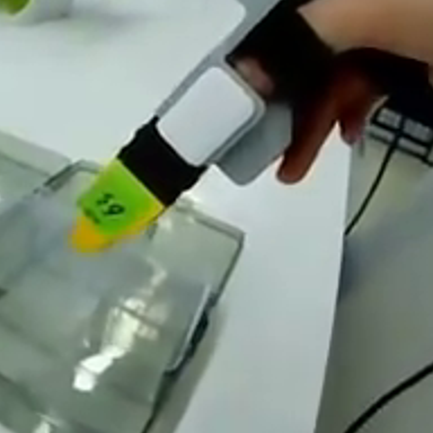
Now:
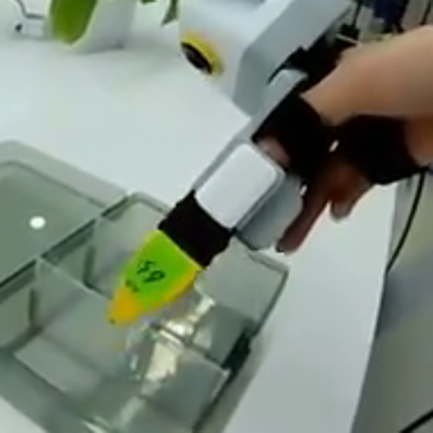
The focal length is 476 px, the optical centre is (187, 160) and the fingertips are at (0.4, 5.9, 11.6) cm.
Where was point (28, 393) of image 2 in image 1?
out of view
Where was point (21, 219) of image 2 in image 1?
out of view
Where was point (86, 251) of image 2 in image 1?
[29, 224]
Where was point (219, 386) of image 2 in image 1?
[177, 365]
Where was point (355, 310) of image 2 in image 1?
[316, 275]
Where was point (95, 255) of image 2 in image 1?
[39, 229]
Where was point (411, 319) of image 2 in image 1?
[373, 285]
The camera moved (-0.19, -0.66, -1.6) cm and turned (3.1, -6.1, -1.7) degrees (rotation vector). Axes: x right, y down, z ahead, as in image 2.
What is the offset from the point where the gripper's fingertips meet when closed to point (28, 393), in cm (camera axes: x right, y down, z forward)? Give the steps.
Same point in image 1: out of view, so can't triangulate
Depth ≈ 18.0 cm
Right of the camera ≈ -6.9 cm
Down from the camera ≈ 10.1 cm
From the fingertips = (right, down, depth) - fingertips = (-6.9, 10.1, 18.0) - (0.4, 5.9, 11.6) = (-7.3, 4.2, 6.4) cm
Between the fingers? no
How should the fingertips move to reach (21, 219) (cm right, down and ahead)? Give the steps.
Same point in image 1: out of view, so can't triangulate
Depth ≈ 29.1 cm
Right of the camera ≈ -10.7 cm
Down from the camera ≈ 3.9 cm
From the fingertips = (right, down, depth) - fingertips = (-10.7, 3.9, 29.1) - (0.4, 5.9, 11.6) = (-11.1, -2.0, 17.5) cm
Between the fingers? no
